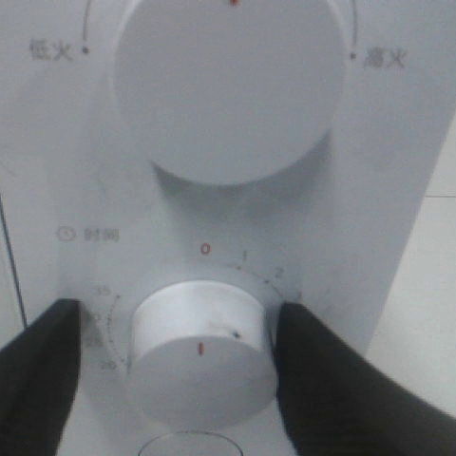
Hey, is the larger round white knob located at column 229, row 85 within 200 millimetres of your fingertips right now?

Yes.

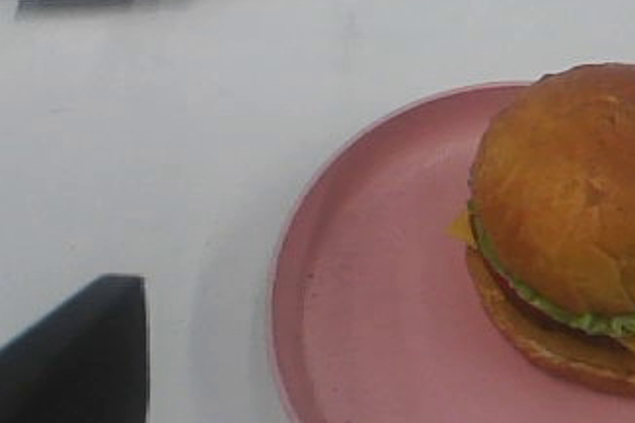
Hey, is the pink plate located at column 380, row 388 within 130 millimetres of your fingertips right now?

No.

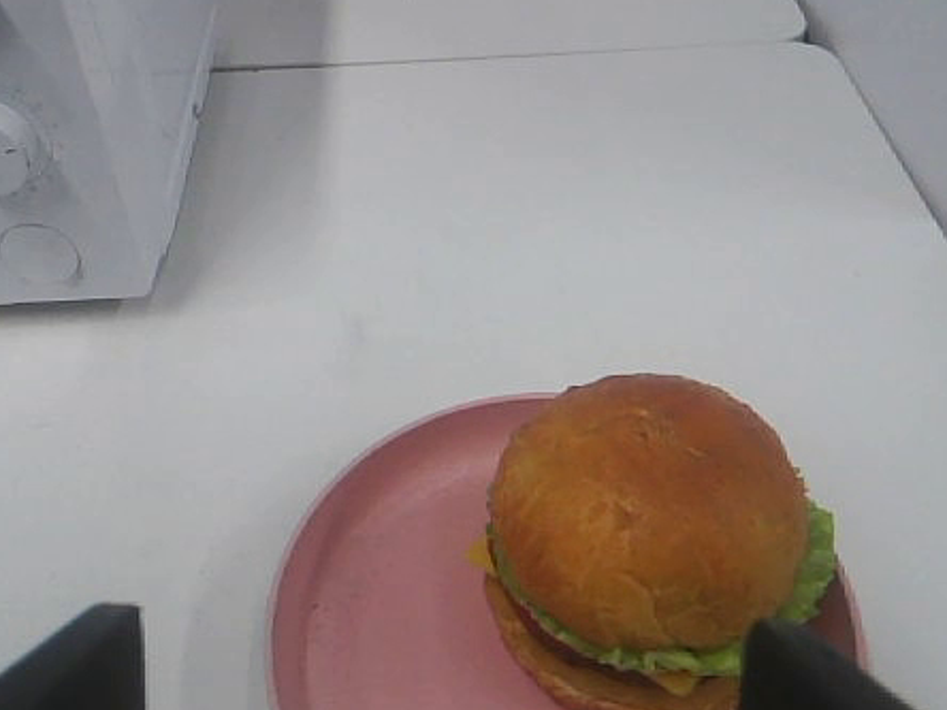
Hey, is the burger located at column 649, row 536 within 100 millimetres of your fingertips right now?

No.

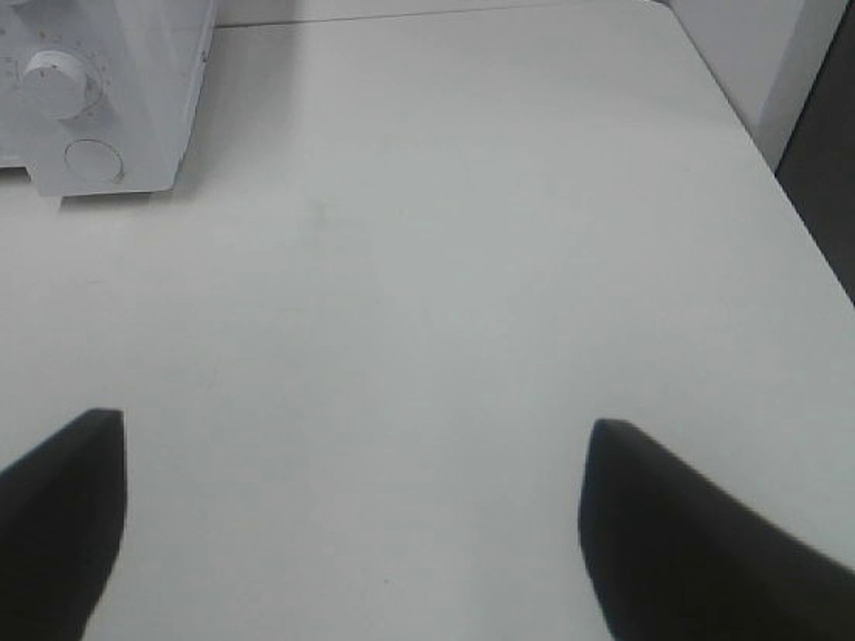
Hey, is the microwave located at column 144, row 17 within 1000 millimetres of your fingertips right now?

Yes.

